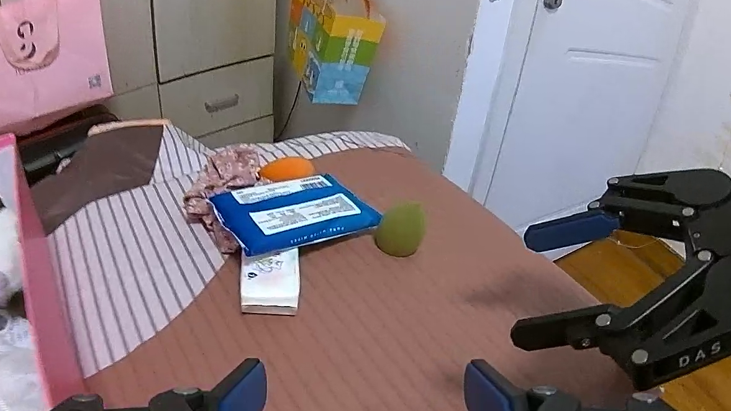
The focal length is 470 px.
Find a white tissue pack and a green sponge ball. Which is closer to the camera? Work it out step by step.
White tissue pack: pixel (271, 284), depth: about 33.2 cm
Green sponge ball: pixel (401, 228), depth: about 37.7 cm
Depths: 33.2 < 37.7
Answer: white tissue pack
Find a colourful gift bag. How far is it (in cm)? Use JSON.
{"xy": [336, 51], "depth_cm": 81.5}
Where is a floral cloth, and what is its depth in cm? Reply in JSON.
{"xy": [227, 182], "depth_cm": 39.1}
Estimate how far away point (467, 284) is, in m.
0.386
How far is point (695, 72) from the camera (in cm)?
109.0
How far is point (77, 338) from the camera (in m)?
0.293
